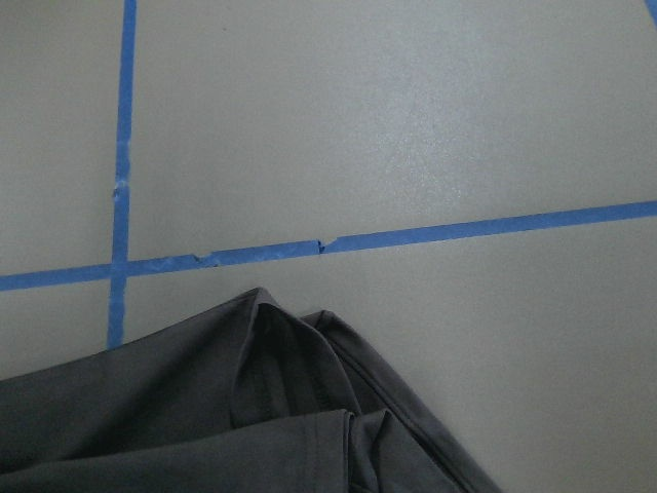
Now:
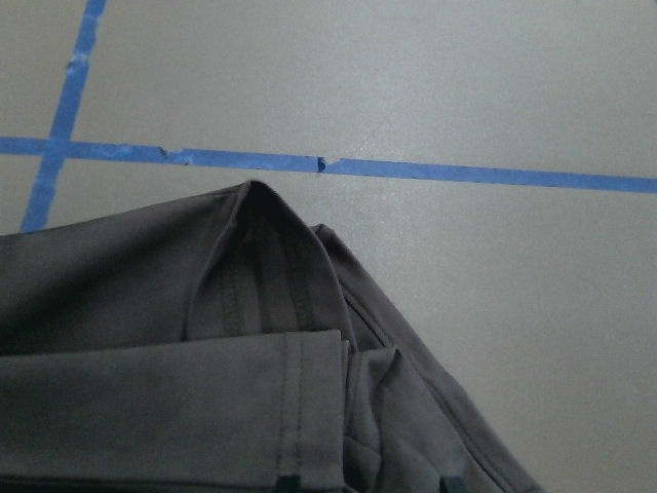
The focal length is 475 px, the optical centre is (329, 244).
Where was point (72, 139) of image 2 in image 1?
[129, 259]
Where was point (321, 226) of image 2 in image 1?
[323, 312]
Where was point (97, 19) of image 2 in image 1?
[127, 143]
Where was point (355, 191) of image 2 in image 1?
[352, 266]
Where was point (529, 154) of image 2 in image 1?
[505, 201]
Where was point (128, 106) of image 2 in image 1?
[165, 221]
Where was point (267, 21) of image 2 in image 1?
[263, 112]
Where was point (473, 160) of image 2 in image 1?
[453, 217]
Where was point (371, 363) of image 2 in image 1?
[366, 426]
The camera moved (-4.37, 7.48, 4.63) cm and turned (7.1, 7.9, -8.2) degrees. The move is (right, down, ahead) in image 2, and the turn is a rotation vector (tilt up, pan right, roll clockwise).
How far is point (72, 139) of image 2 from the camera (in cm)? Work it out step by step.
In image 1: (129, 259)
Lens distortion: small
With the camera's turn undone = (129, 259) rotated by (-7.1, -7.9, 8.2) degrees = (40, 285)
Shift in y = 285 - 139 = 146 px
Pixels from centre = 285 - 244 = 41 px
Depth = (focal length × move down - pixels from centre × move ahead) / shift = (475 × 7.48 - 41 × 4.63) / 146 = (3553 - 189.83) / 146 = 3363.17 / 146 = 23.0 cm
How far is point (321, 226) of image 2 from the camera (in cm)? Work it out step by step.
In image 1: (323, 312)
Lens distortion: small
With the camera's turn undone = (323, 312) rotated by (-7.1, -7.9, 8.2) degrees = (242, 368)
Shift in y = 368 - 226 = 142 px
Pixels from centre = 368 - 244 = 124 px
Depth = (focal length × move down - pixels from centre × move ahead) / shift = (475 × 7.48 - 124 × 4.63) / 142 = (3553 - 574.12) / 142 = 2978.88 / 142 = 21.0 cm
